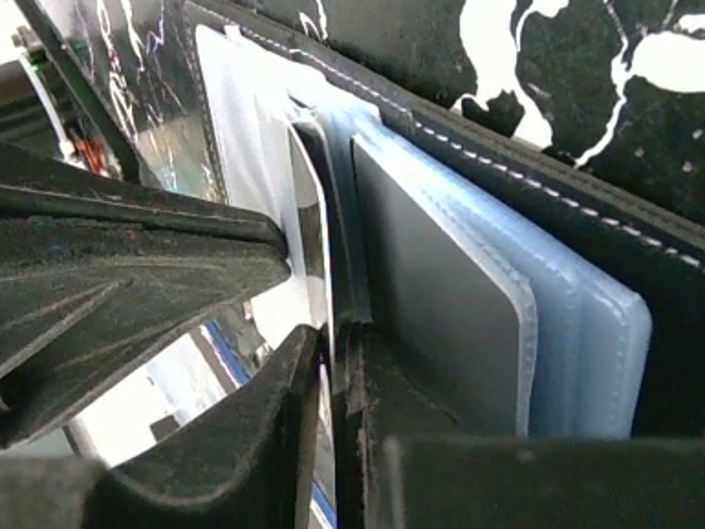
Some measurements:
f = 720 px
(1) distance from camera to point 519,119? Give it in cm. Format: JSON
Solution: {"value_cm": 9.6}
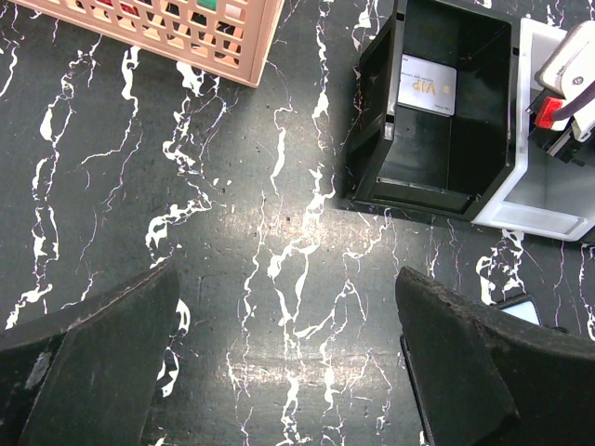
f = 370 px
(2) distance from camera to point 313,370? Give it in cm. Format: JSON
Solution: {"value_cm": 32.3}
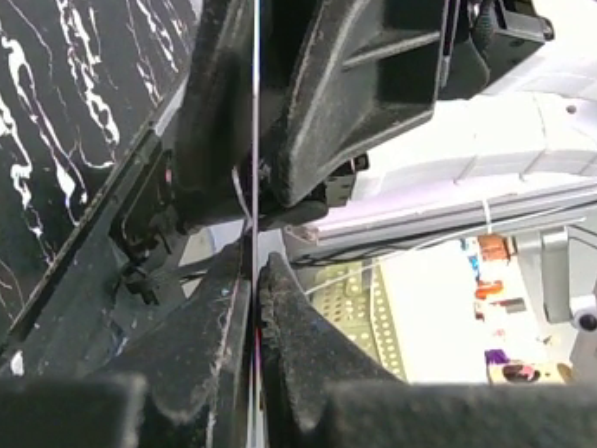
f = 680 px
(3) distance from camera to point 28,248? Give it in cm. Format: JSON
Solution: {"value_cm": 34.4}
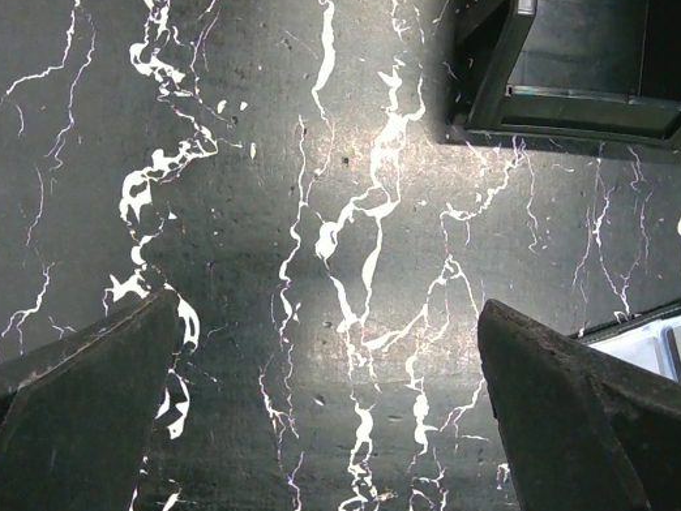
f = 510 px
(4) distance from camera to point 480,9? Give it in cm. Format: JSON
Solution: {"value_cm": 25.1}
